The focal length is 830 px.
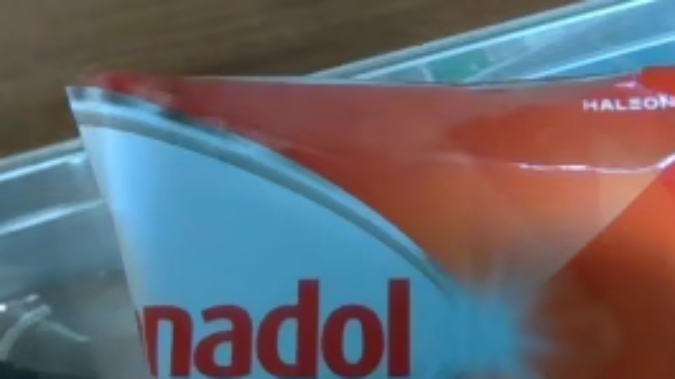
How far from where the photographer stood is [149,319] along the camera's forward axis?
0.077m

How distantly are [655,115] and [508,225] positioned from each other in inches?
0.70

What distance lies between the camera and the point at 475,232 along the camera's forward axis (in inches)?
2.91

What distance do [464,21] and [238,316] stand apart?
0.275 meters

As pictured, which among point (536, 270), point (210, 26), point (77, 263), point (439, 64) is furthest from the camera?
point (210, 26)

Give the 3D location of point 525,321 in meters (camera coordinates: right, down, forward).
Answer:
(0.017, 0.012, 0.073)

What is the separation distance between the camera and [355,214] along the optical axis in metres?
0.075

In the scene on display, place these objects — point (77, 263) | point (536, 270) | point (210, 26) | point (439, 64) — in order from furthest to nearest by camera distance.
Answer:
point (210, 26) → point (77, 263) → point (439, 64) → point (536, 270)

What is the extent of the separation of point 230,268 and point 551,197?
0.030 metres

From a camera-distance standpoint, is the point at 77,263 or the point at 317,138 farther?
the point at 77,263

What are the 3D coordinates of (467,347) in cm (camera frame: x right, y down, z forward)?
(1.2, 1.4, 7.3)

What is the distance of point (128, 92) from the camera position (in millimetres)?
81

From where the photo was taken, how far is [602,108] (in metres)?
0.076

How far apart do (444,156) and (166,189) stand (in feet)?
0.084

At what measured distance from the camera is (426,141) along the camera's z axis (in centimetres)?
7.6

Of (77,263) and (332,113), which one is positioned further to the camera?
(77,263)

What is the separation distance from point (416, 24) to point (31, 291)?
0.173 metres

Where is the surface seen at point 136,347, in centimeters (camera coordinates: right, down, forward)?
(-6.8, 5.4, 29.2)

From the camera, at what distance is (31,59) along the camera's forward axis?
319 millimetres

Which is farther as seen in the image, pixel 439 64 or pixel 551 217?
pixel 439 64

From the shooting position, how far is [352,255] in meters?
0.075

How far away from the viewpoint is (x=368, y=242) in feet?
0.246
